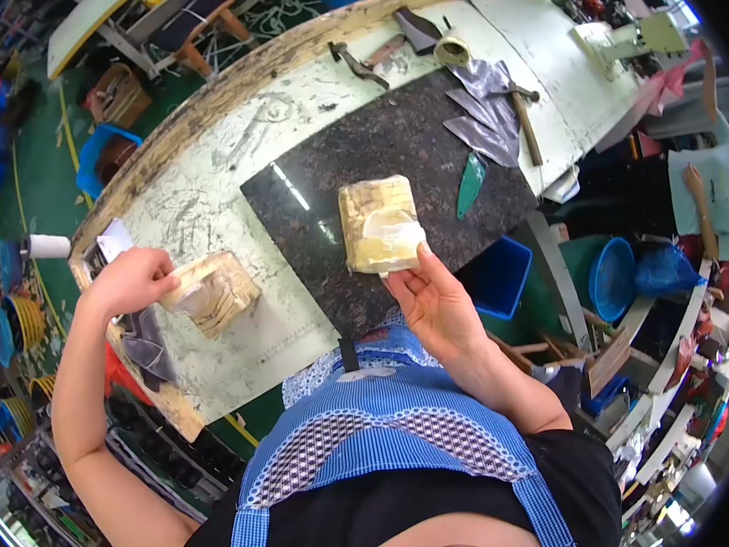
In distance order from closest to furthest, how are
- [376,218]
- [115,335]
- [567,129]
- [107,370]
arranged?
[376,218] → [115,335] → [567,129] → [107,370]

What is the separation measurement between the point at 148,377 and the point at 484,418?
2.102ft

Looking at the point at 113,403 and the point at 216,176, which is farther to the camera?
the point at 113,403

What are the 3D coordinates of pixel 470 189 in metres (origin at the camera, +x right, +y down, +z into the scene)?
(0.201, -0.155, 0.491)

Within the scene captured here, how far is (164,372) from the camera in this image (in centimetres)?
49.5

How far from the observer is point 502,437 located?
0.681 feet

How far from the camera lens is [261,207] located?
0.474m

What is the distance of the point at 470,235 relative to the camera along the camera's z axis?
0.511 meters

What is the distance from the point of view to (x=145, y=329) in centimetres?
46.1

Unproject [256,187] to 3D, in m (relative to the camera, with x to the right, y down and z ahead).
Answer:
(-0.194, -0.155, 0.470)

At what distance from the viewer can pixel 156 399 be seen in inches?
17.85

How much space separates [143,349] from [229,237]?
1.006 ft

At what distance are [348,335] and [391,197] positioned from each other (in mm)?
266

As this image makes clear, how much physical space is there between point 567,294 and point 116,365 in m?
1.896

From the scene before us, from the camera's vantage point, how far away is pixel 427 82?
0.465m

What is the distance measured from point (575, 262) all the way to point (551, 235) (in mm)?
441

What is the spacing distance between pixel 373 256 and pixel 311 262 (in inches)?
8.40

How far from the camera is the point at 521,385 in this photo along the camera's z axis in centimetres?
26.8

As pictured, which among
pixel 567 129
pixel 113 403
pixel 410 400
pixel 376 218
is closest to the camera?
pixel 410 400

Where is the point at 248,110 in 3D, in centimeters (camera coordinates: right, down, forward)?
(-22.6, -32.6, 46.3)

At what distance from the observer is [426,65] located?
478mm

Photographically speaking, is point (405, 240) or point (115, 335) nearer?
point (405, 240)
